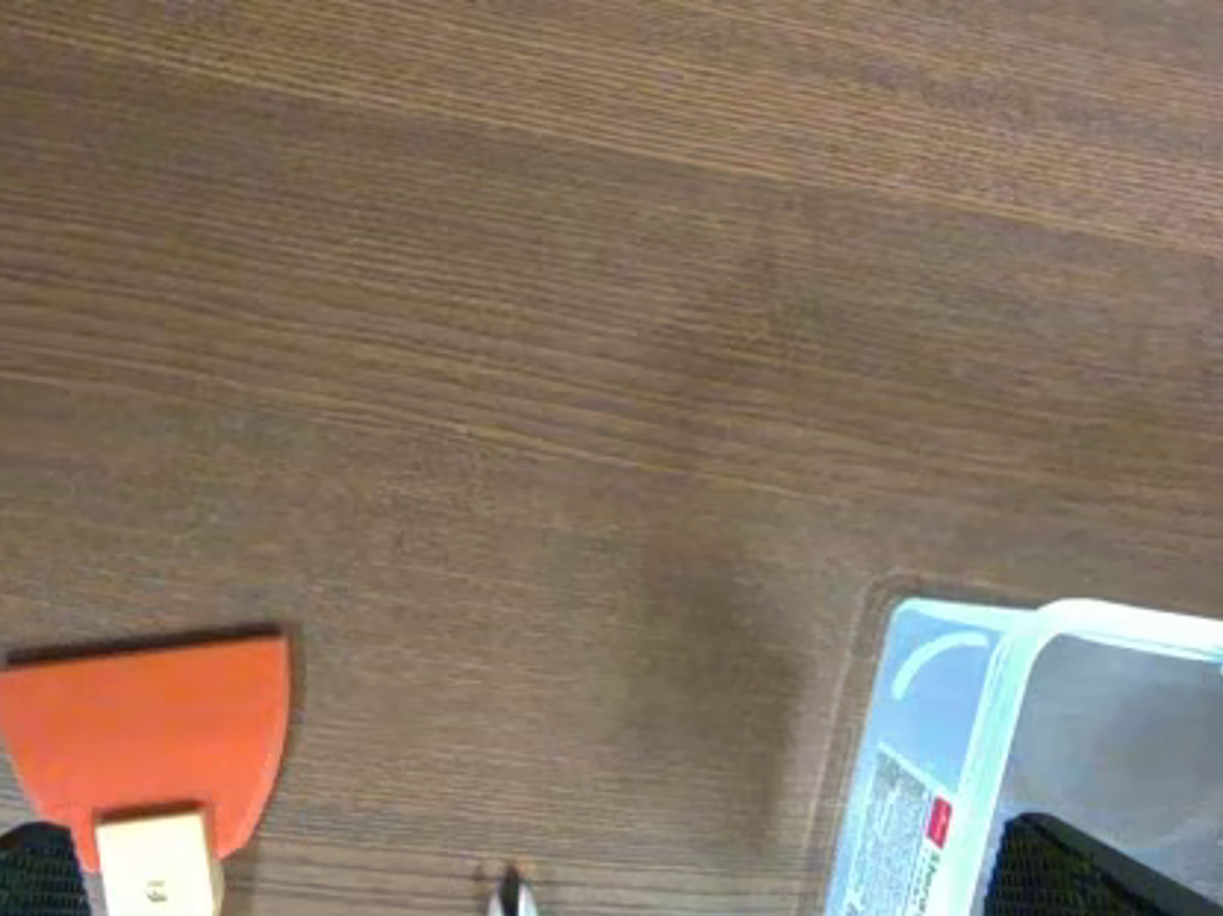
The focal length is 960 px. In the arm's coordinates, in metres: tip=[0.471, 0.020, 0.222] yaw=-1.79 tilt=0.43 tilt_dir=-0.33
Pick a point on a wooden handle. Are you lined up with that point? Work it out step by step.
Wooden handle: at (151, 849)
Where the gripper would land: (505, 610)
Offset right in the image ≈ -0.114 m
Offset up in the image ≈ -0.078 m
Image right, in the arm's axes = (cos(yaw), sin(yaw)) = (cos(-1.79), sin(-1.79)) = (-0.217, -0.976)
Image up, in the arm's axes = (-sin(yaw), cos(yaw)) = (0.976, -0.217)
Move = offset right × image right + offset up × image up = -0.114 × (-0.217, -0.976) + (-0.078) × (0.976, -0.217) = (-0.051, 0.128) m
New position = tip + move = (0.471, 0.020) + (-0.051, 0.128) = (0.420, 0.148) m
Length of the move = √((-0.051)² + 0.128²) = 0.138 m
Lined up (within 0.02 m)? 0.138 ≥ 0.02, so no
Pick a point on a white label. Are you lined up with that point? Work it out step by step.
White label: at (900, 840)
Where the gripper would land: (505, 610)
Offset right in the image ≈ 0.116 m
Offset up in the image ≈ -0.061 m
Image right, in the arm's axes = (cos(yaw), sin(yaw)) = (cos(-1.79), sin(-1.79)) = (-0.217, -0.976)
Image up, in the arm's axes = (-sin(yaw), cos(yaw)) = (0.976, -0.217)
Move = offset right × image right + offset up × image up = 0.116 × (-0.217, -0.976) + (-0.061) × (0.976, -0.217) = (-0.085, -0.100) m
New position = tip + move = (0.471, 0.020) + (-0.085, -0.100) = (0.386, -0.080) m
Length of the move = √((-0.085)² + (-0.100)²) = 0.131 m
Lined up (within 0.02 m)? 0.131 ≥ 0.02, so no
